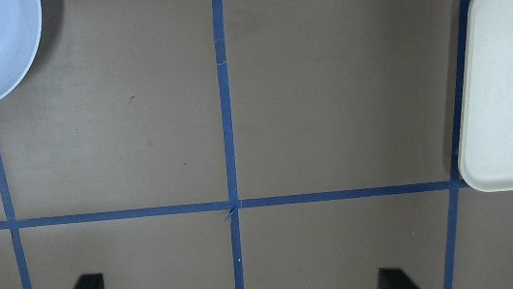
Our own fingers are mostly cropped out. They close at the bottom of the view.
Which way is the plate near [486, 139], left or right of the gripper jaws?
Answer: My answer: right.
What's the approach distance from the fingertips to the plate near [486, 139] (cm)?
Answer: The plate near [486, 139]: 31.5cm.
